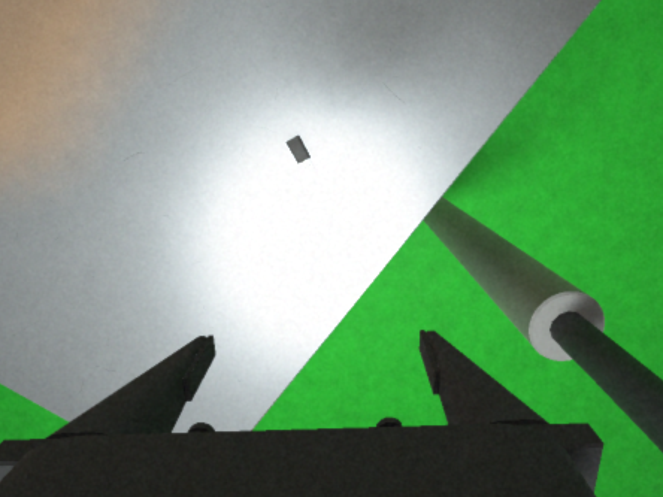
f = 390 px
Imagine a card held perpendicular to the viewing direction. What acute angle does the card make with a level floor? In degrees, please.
roughly 17°
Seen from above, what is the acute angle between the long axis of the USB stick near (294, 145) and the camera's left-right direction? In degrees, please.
roughly 61°
